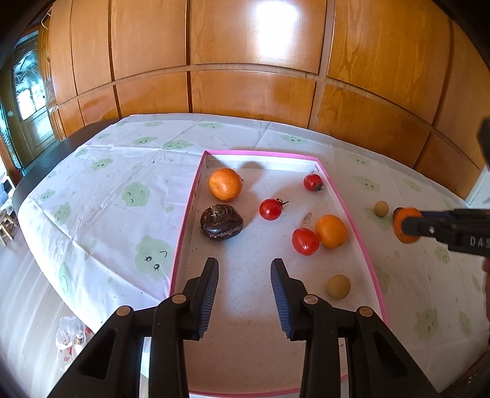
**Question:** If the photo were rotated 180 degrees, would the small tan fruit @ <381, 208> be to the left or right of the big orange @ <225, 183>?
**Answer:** left

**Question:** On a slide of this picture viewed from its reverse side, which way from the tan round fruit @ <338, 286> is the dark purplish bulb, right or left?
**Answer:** right

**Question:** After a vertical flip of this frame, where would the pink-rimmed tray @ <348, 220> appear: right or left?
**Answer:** right

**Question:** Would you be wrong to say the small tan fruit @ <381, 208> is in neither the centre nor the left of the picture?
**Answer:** no

